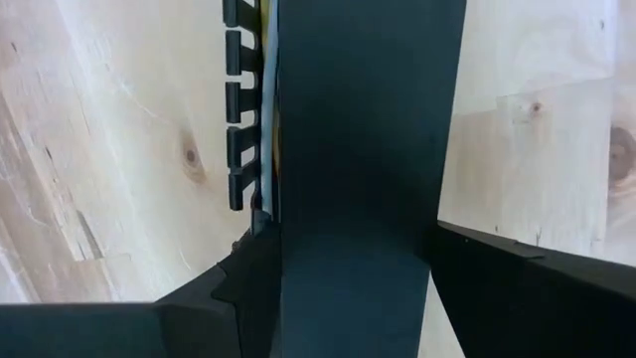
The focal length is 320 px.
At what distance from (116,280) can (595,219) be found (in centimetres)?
24.2

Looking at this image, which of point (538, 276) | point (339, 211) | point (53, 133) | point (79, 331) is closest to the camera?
point (79, 331)

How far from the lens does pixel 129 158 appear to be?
155 millimetres

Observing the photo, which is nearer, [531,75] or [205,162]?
[531,75]

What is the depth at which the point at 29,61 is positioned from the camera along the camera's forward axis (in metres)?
0.146

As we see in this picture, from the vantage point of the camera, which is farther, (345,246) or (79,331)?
(345,246)

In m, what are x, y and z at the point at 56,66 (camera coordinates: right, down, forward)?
(-0.120, -0.052, 0.145)

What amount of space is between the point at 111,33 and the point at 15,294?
0.534 feet

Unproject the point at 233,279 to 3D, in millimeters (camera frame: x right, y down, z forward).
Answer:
(-18, 20, 66)

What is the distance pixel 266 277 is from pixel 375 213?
37mm

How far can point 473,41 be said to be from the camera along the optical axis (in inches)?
5.02

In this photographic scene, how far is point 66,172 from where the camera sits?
6.30 inches

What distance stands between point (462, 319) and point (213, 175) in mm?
119

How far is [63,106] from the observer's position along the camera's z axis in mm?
150

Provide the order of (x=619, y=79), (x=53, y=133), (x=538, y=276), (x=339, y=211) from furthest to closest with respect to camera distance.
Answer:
(x=53, y=133) > (x=619, y=79) > (x=339, y=211) > (x=538, y=276)

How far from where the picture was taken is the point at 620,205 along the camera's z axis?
0.141 m

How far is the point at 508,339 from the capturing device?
0.229ft

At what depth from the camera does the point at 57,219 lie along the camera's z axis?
6.63 inches

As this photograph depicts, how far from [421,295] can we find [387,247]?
0.074 feet

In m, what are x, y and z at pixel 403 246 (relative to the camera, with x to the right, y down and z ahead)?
(0.026, 0.020, 0.101)

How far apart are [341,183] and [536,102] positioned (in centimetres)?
9.7

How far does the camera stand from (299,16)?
81mm

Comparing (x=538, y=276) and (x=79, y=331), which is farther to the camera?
(x=538, y=276)
